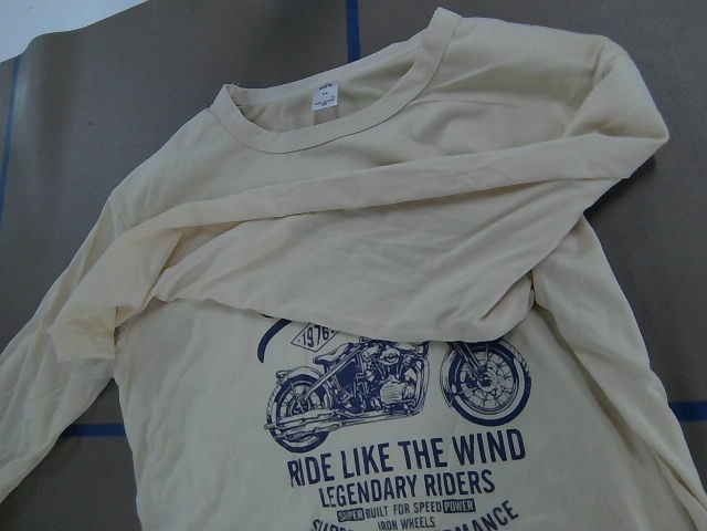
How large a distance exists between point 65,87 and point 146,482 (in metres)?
0.399

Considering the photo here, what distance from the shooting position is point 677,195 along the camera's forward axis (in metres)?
0.290

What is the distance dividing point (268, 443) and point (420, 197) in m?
0.195

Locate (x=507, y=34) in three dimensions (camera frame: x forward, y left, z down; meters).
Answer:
(0.332, -0.099, -0.149)

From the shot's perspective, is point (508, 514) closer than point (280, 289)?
Yes

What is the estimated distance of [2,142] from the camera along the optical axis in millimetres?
547

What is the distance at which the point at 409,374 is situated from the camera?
1.066 ft

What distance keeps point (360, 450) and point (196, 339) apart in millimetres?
155

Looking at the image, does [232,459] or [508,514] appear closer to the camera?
[508,514]

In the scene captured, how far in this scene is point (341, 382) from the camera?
34.0cm

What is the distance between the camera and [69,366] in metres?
0.432

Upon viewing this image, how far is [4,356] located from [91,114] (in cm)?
24.1

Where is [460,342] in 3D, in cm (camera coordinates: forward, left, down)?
(31.7, -6.5, 4.9)

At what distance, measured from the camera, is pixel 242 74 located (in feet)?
1.430

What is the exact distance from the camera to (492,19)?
344mm

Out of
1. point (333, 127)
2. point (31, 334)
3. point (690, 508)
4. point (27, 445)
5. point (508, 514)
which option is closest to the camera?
point (690, 508)

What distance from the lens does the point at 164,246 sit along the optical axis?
0.403 meters

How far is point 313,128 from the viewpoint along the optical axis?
15.32 inches

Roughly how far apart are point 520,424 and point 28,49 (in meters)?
0.618

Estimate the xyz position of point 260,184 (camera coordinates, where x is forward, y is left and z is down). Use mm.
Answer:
(399, 74, -62)

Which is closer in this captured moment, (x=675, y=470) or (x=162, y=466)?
(x=675, y=470)

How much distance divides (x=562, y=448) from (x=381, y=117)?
244 mm

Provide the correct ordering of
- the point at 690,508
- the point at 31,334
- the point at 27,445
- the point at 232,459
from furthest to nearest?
the point at 31,334, the point at 27,445, the point at 232,459, the point at 690,508
